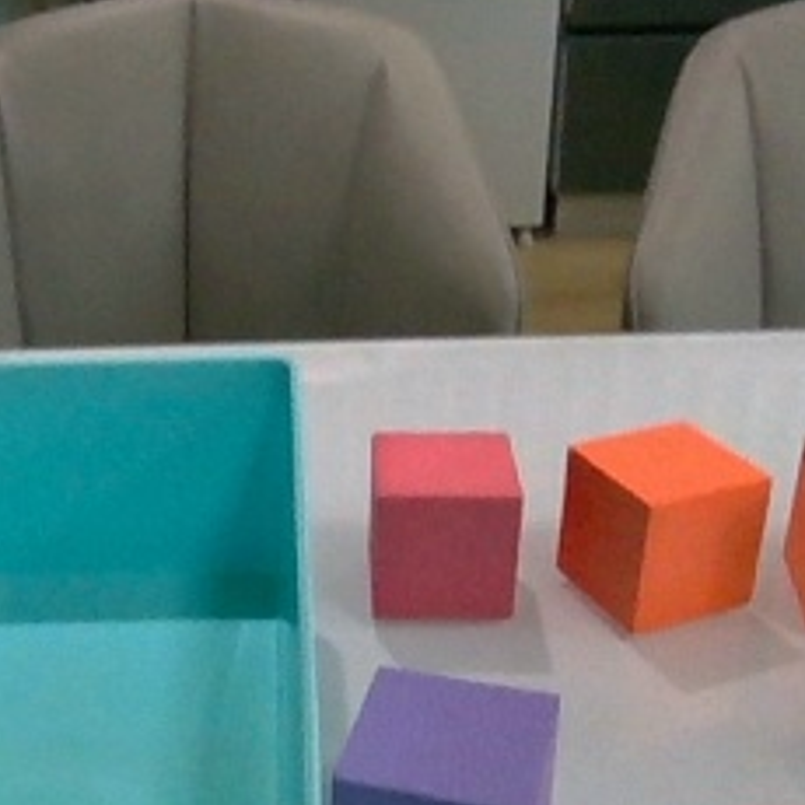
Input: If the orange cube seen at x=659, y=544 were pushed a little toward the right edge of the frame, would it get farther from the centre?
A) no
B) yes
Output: B
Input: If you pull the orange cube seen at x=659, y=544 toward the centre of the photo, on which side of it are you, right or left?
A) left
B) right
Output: A
